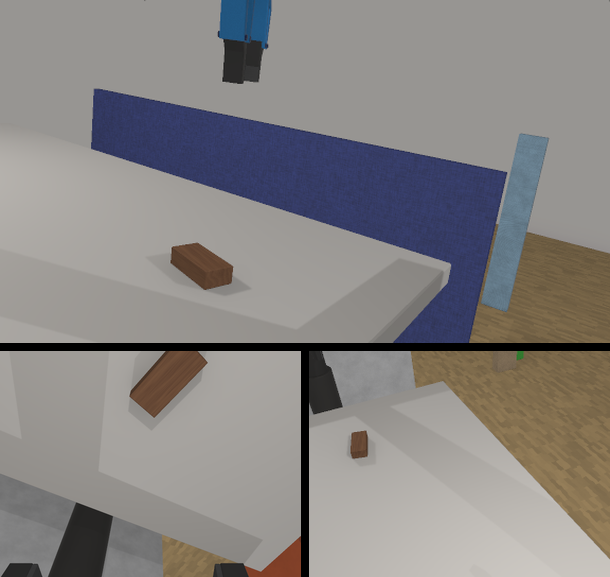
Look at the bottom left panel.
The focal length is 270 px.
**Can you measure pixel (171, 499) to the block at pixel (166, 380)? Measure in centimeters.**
Close to 15.5 centimeters.

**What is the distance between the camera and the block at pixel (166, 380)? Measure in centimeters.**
Depth: 24.5 centimeters.

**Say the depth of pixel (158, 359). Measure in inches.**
Pixel (158, 359) sits about 10.0 inches away.

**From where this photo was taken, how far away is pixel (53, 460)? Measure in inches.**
About 12.4 inches from the camera.

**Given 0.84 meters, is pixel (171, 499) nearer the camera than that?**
yes

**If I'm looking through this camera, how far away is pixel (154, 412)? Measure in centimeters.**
Pixel (154, 412) sits about 26.1 centimeters away.

